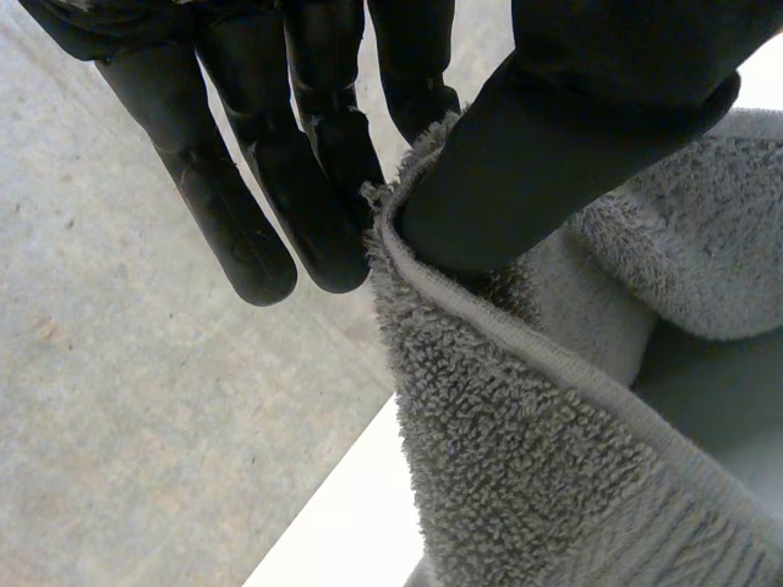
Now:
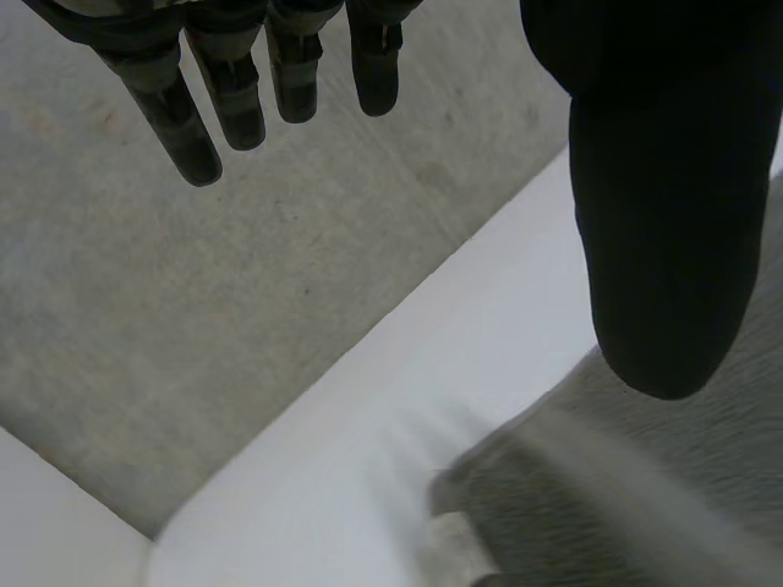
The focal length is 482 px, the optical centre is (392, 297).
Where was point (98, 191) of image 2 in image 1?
[43, 399]
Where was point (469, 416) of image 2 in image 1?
out of view
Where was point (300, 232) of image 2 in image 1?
[242, 405]
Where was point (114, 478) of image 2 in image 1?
out of view
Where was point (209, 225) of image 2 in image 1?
[154, 413]
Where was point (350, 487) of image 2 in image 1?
out of view
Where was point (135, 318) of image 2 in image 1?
[82, 518]
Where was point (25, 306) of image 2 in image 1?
out of view
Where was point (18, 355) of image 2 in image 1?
out of view
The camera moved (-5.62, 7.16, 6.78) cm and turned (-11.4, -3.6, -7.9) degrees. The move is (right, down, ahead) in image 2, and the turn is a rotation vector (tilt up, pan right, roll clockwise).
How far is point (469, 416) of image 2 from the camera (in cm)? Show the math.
Same point in image 1: out of view, so can't triangulate
Estimated depth ≈ 35.9 cm
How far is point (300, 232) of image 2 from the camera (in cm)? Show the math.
Same point in image 1: (242, 405)
Lens distortion: small
Without the rotation = (242, 405) rotated by (11.4, 3.6, 7.9) degrees = (271, 288)
Shift in y = 288 - 232 = 56 px
Pixels from centre = 288 - 297 = -9 px
Depth = (focal length * move down - pixels from centre * move ahead) / shift = (482 * 7.16 - (-9) * 6.78) / 56 = (3451.12 - (-61.02)) / 56 = 3512.14 / 56 = 62.7 cm
